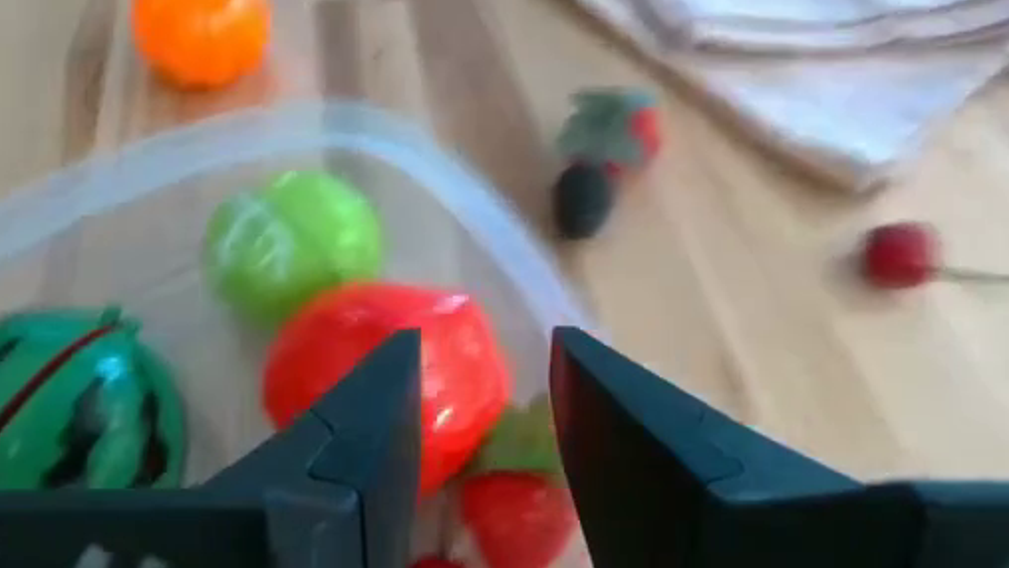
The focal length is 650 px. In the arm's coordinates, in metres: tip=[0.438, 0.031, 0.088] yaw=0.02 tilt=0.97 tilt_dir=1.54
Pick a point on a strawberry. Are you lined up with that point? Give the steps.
Strawberry: at (515, 507)
Where the gripper would land if lowered vertically: (470, 436)
Offset right in the picture ≈ 0.013 m
Offset up in the picture ≈ -0.010 m
Picture right, in the arm's axes = (cos(yaw), sin(yaw)) = (cos(0.02), sin(0.02)) = (1.000, 0.020)
Picture up, in the arm's axes = (-sin(yaw), cos(yaw)) = (-0.020, 1.000)
Move = offset right · picture right + offset up · picture up = 0.013 · (1.000, 0.020) + (-0.010) · (-0.020, 1.000) = (0.013, -0.010) m
New position = tip + move = (0.438, 0.031) + (0.013, -0.010) = (0.451, 0.021) m
Length of the move = √(0.013² + (-0.010)²) = 0.016 m
Lined up (within 0.02 m)? 0.016 < 0.02, so yes
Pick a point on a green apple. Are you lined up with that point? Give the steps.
Green apple: at (294, 231)
Where the gripper would land if lowered vertically: (470, 436)
Offset right in the picture ≈ -0.046 m
Offset up in the picture ≈ 0.056 m
Picture right, in the arm's axes = (cos(yaw), sin(yaw)) = (cos(0.02), sin(0.02)) = (1.000, 0.020)
Picture up, in the arm's axes = (-sin(yaw), cos(yaw)) = (-0.020, 1.000)
Move = offset right · picture right + offset up · picture up = -0.046 · (1.000, 0.020) + 0.056 · (-0.020, 1.000) = (-0.047, 0.055) m
New position = tip + move = (0.438, 0.031) + (-0.047, 0.055) = (0.391, 0.086) m
Length of the move = √((-0.047)² + 0.055²) = 0.072 m
Lined up (within 0.02 m)? 0.072 ≥ 0.02, so no
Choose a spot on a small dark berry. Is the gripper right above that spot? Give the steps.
Small dark berry: at (582, 189)
Where the gripper would land if lowered vertically: (470, 436)
Offset right in the picture ≈ 0.047 m
Offset up in the picture ≈ 0.100 m
Picture right, in the arm's axes = (cos(yaw), sin(yaw)) = (cos(0.02), sin(0.02)) = (1.000, 0.020)
Picture up, in the arm's axes = (-sin(yaw), cos(yaw)) = (-0.020, 1.000)
Move = offset right · picture right + offset up · picture up = 0.047 · (1.000, 0.020) + 0.100 · (-0.020, 1.000) = (0.045, 0.101) m
New position = tip + move = (0.438, 0.031) + (0.045, 0.101) = (0.483, 0.132) m
Length of the move = √(0.045² + 0.101²) = 0.111 m
Lined up (within 0.02 m)? 0.111 ≥ 0.02, so no
